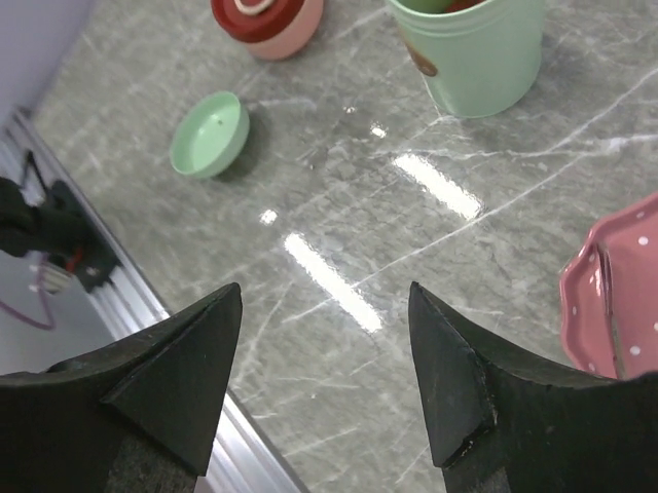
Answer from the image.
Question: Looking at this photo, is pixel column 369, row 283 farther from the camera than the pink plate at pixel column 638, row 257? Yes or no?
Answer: yes

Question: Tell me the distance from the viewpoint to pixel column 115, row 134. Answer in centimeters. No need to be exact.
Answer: ~59 cm

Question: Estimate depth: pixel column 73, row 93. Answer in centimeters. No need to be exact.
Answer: ~65 cm

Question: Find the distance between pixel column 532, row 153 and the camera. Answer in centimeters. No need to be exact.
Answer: ~36 cm

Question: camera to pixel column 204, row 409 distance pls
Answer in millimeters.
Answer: ~111 mm

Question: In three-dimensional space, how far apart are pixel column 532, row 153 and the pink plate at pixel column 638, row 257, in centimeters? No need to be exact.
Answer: ~12 cm

